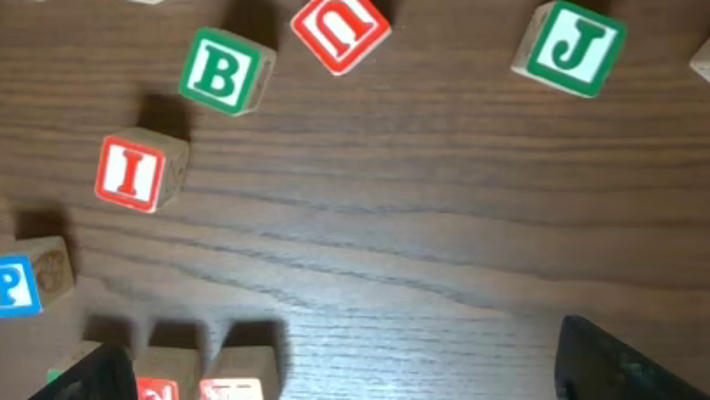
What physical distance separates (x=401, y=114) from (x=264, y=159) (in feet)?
0.226

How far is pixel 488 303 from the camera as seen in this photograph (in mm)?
280

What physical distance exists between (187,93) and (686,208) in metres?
0.226

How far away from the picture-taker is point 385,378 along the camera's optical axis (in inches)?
11.64

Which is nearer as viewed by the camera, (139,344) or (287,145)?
(287,145)

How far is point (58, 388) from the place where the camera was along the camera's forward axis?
75 mm

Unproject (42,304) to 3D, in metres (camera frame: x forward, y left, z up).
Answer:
(0.273, 0.153, -0.051)

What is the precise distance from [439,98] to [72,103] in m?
0.181

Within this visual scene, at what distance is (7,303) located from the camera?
0.896ft

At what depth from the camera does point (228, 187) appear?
279 millimetres

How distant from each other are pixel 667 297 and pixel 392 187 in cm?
13.7

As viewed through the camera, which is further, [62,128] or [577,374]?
[62,128]

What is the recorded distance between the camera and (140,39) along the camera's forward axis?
26.4cm

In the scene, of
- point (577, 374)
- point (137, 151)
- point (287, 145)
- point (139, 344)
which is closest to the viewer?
point (577, 374)

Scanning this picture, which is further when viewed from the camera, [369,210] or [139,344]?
[139,344]

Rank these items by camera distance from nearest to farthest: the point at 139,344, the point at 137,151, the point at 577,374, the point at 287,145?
1. the point at 577,374
2. the point at 137,151
3. the point at 287,145
4. the point at 139,344

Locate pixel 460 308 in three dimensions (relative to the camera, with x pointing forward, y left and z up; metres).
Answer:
(0.282, -0.051, -0.052)

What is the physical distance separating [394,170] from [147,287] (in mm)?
144

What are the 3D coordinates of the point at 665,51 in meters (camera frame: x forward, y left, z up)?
(0.245, -0.133, 0.064)

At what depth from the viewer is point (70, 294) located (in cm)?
30.2

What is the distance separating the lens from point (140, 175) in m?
0.250

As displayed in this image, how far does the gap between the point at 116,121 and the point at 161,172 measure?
1.99 inches

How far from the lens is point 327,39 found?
8.96 inches
